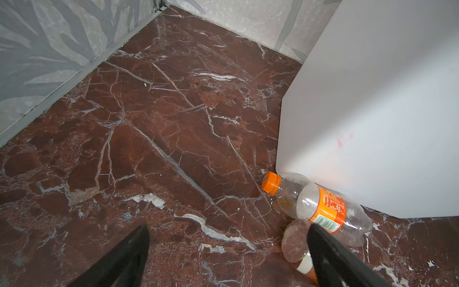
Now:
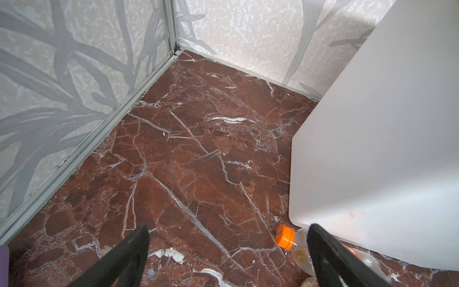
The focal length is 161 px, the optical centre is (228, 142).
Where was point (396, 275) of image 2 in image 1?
[377, 225]
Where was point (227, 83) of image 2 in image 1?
[216, 42]
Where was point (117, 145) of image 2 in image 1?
[91, 91]
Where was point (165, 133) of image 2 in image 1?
[146, 84]
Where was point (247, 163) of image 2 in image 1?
[235, 119]
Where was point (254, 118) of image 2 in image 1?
[244, 77]
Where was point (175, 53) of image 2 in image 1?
[160, 9]
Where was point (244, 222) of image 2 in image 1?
[230, 173]
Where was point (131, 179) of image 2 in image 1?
[107, 126]
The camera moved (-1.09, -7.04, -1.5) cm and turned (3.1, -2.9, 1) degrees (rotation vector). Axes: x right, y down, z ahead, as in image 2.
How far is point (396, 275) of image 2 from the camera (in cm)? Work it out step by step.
In image 1: (377, 225)
Lens distortion: small, but non-square pixels can throw off triangulation
Depth ≈ 28.6 cm
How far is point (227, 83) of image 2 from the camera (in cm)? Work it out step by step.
In image 1: (216, 42)
Lens distortion: small, but non-square pixels can throw off triangulation
Depth ≈ 46.4 cm
